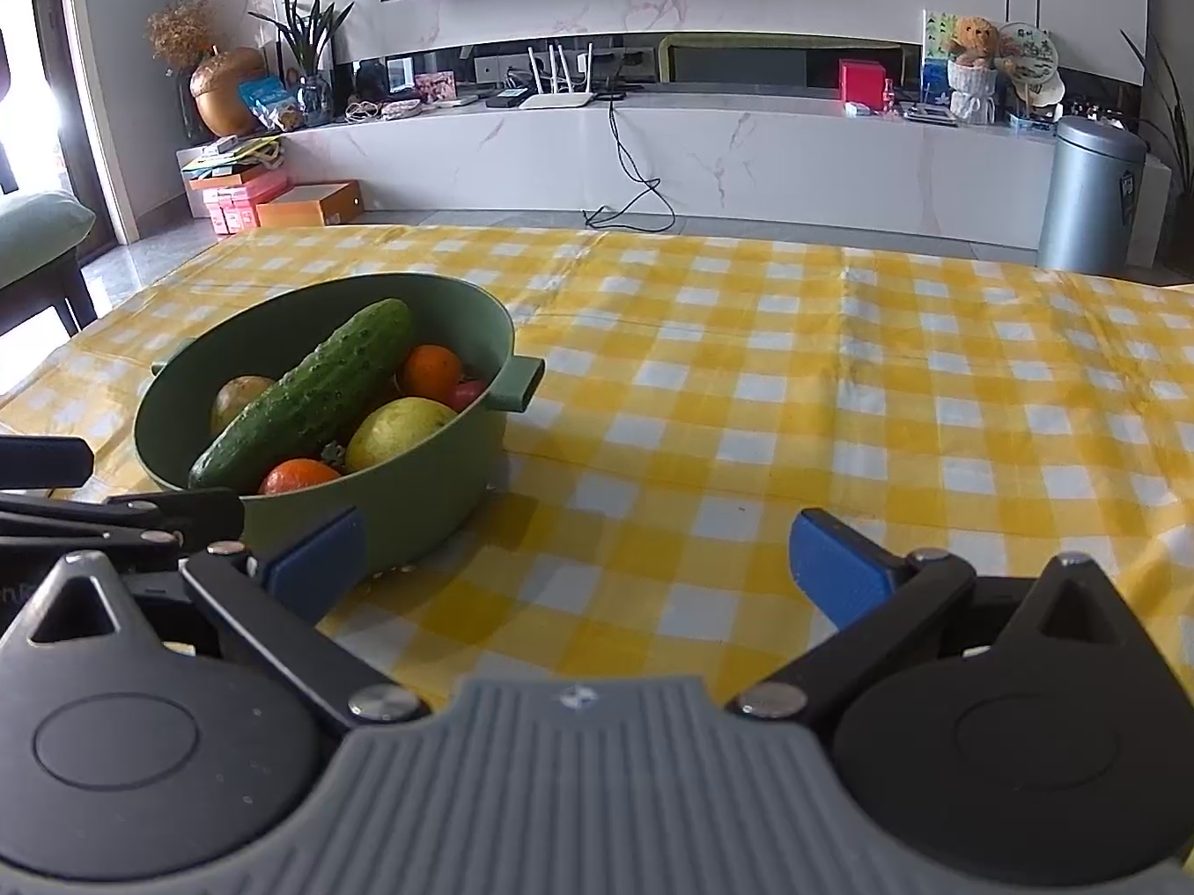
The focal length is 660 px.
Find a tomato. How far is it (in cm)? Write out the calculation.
Position in the image: (431, 371)
Edges: (401, 365), (460, 379)
Size in pixels = sqrt((460 - 401)**2 + (379 - 365)**2) = 61 px
Real size ~ 3.2 cm
Depth = focal length * real size / size in pixels = 660 * 3.2 / 61 = 34.6 cm
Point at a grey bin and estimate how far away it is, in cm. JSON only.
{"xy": [1096, 181], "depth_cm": 111.0}
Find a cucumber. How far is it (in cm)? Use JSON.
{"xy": [327, 387], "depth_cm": 29.3}
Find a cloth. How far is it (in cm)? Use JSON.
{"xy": [998, 415], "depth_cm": 33.6}
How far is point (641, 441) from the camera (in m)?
0.35
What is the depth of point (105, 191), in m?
2.13
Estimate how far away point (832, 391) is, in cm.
37.4
